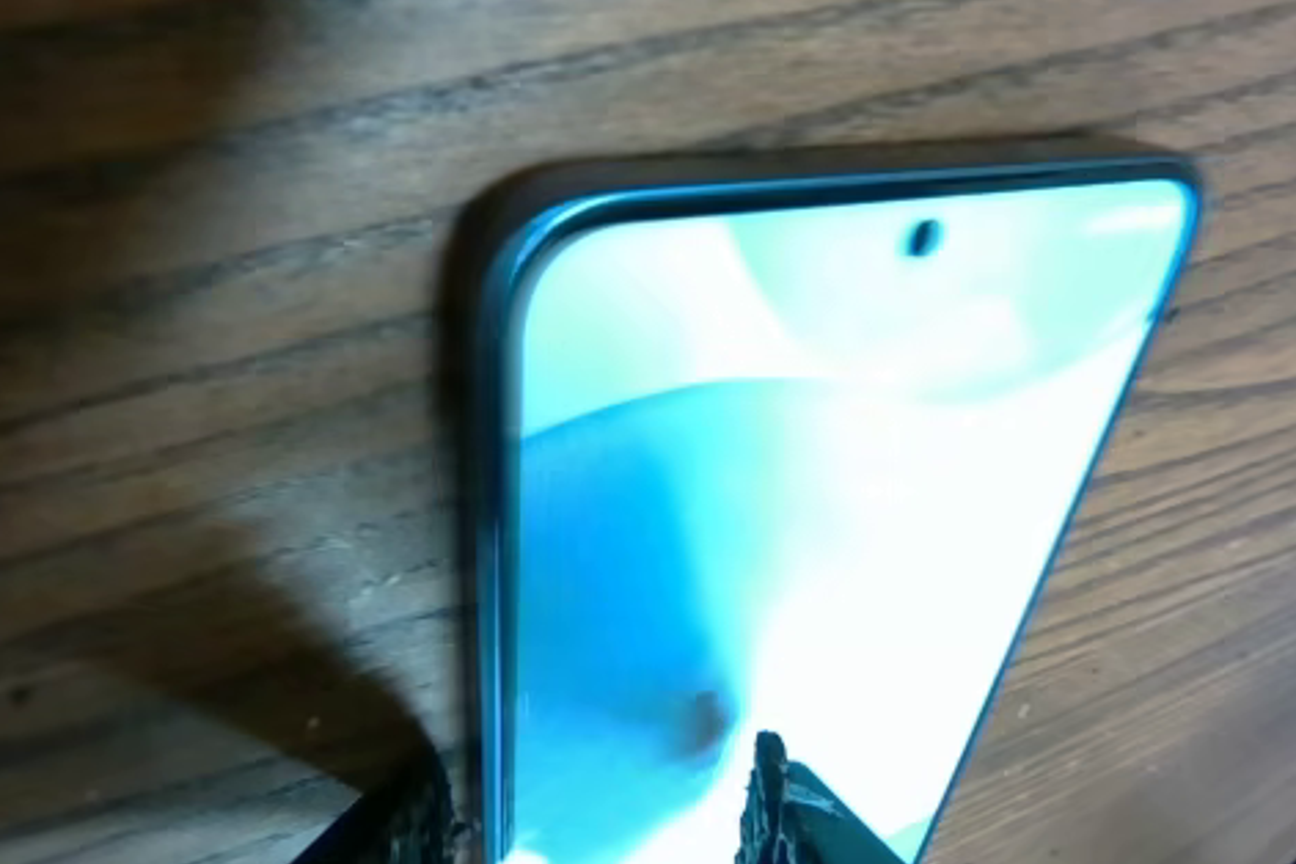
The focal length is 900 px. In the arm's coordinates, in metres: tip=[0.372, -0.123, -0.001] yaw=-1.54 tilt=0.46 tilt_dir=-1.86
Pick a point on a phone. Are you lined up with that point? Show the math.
Phone: at (813, 339)
Where the gripper would land: (592, 781)
Offset right in the image: about 0.020 m
Offset up in the image: about 0.049 m
Image right, in the arm's axes = (cos(yaw), sin(yaw)) = (cos(-1.54), sin(-1.54)) = (0.031, -1.000)
Image up, in the arm's axes = (-sin(yaw), cos(yaw)) = (1.000, 0.031)
Move = offset right * image right + offset up * image up = 0.020 * (0.031, -1.000) + 0.049 * (1.000, 0.031) = (0.050, -0.018) m
Goal = tip + move = (0.372, -0.123) + (0.050, -0.018) = (0.422, -0.141) m
Distance to move = sqrt(0.050^2 + (-0.018)^2) = 0.053 m
Lined up (within 0.02 m)? 0.053 >= 0.02, so no
